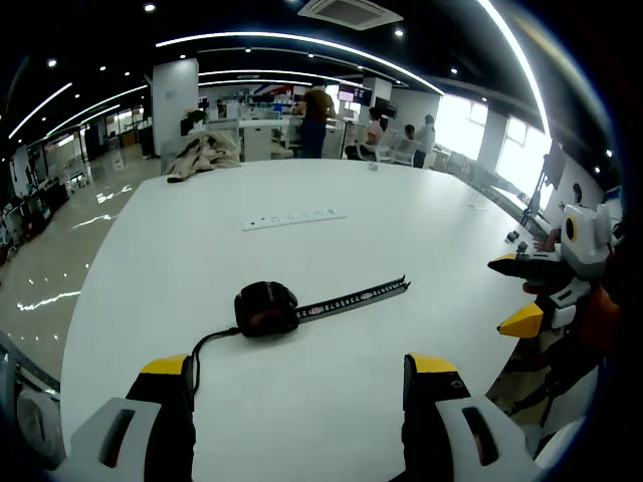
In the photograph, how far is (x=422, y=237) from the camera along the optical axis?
1.889 ft

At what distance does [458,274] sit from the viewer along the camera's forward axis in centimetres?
46.1

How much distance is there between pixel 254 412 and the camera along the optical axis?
21.3 centimetres

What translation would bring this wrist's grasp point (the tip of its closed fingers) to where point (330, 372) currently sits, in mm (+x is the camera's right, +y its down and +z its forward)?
(28, 107, 154)

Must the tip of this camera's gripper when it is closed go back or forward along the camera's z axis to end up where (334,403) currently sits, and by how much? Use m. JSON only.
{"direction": "forward", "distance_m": 0.117}

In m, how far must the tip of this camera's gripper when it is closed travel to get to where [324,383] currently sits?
0.18

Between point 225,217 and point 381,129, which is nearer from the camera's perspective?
point 225,217

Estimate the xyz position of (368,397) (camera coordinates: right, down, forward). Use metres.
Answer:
(0.083, 0.197, 0.240)

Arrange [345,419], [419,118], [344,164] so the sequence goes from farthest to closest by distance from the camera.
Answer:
[419,118]
[344,164]
[345,419]

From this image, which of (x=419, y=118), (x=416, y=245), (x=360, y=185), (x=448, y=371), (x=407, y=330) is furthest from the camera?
(x=419, y=118)

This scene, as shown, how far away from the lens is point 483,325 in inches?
13.18

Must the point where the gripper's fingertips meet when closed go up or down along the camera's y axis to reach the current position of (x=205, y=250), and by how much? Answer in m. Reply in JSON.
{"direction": "up", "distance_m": 0.069}

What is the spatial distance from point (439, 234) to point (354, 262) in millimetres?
380

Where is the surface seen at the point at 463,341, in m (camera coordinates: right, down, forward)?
(0.303, 0.169, 0.308)

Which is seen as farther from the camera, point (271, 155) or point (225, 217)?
point (271, 155)

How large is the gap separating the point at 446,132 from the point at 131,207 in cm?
658.1

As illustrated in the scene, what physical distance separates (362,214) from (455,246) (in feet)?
1.08

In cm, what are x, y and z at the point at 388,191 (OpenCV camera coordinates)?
(34.2, -27.3, 83.5)

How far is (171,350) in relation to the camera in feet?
0.84

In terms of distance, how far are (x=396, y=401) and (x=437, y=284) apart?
0.30m

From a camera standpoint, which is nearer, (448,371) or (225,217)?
(448,371)

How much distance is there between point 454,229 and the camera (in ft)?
2.17

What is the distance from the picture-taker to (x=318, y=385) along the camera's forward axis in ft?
0.83

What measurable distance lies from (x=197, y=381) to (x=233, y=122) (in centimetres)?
315.7

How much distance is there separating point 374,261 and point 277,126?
3.25m

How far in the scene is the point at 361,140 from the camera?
10.184 feet

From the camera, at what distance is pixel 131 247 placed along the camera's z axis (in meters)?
0.42
